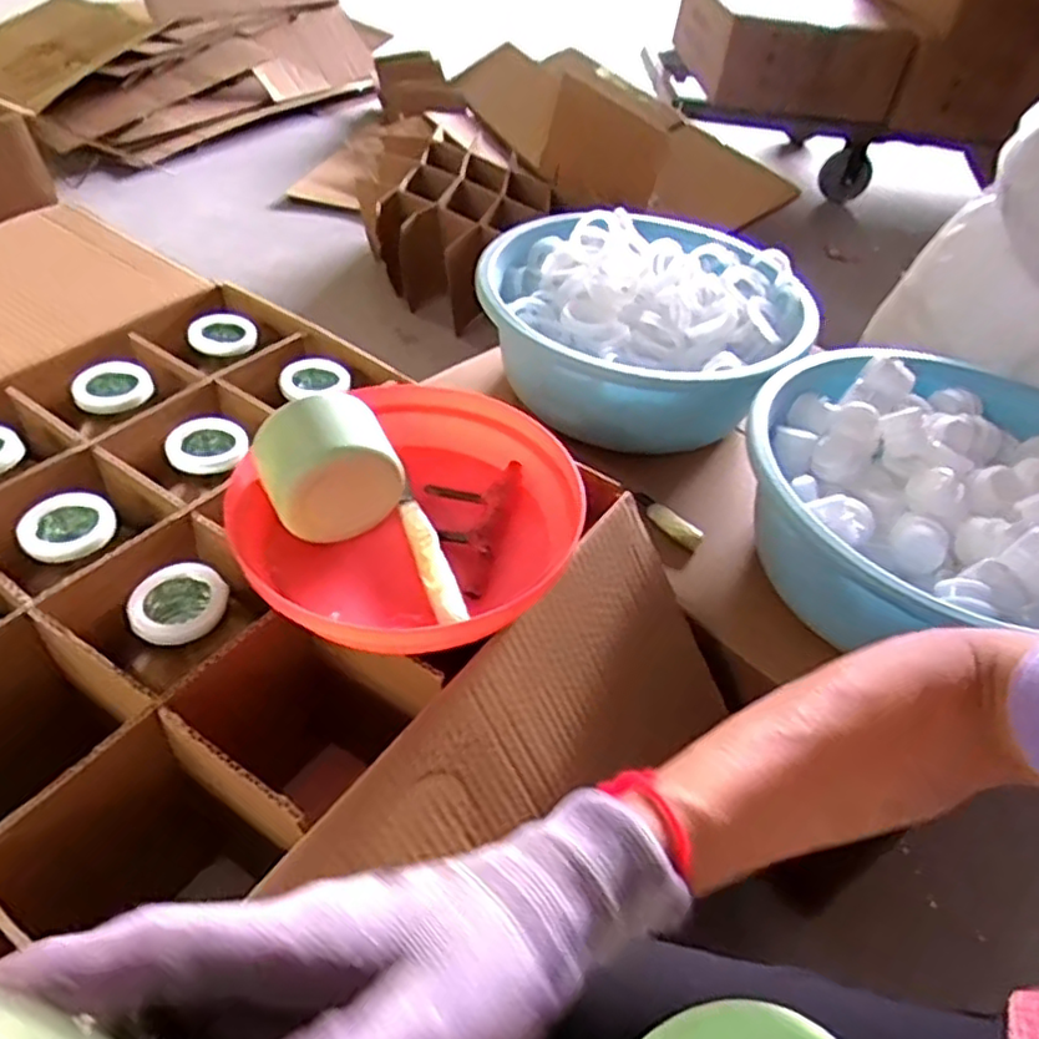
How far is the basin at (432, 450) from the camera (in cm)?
54.0
